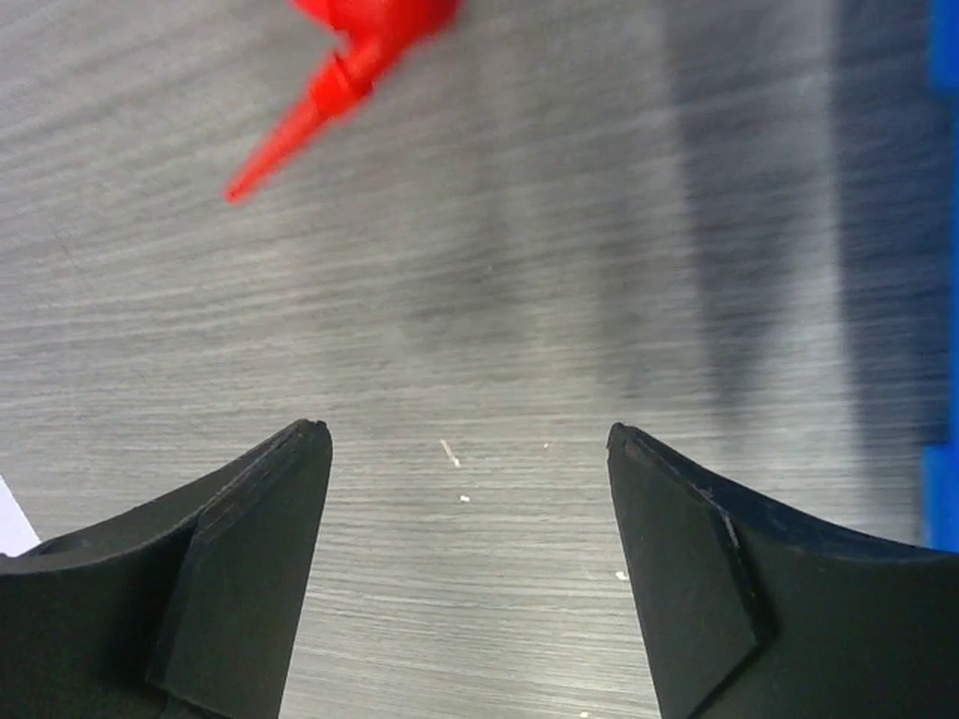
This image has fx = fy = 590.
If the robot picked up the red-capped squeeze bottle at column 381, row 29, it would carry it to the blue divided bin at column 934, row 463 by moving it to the right in the frame.
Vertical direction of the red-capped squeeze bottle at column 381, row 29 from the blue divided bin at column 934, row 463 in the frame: up
